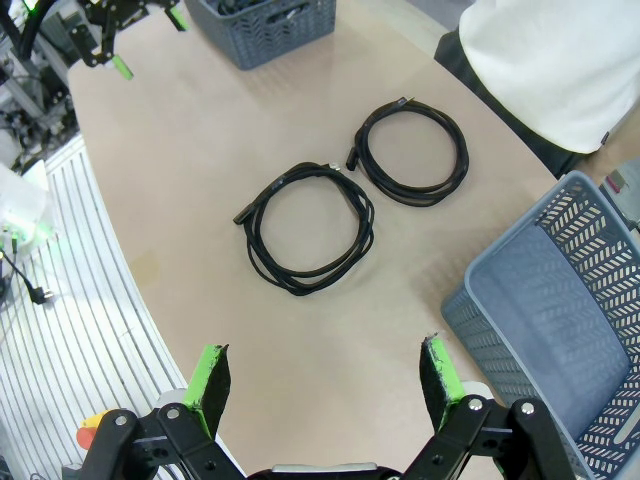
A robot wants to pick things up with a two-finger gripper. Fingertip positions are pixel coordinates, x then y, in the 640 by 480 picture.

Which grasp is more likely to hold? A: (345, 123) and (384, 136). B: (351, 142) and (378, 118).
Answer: A

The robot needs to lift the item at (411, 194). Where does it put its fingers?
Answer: [[448, 160], [473, 169]]

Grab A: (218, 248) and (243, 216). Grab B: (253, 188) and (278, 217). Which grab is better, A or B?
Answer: B

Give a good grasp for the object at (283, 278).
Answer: [[349, 235], [377, 235]]

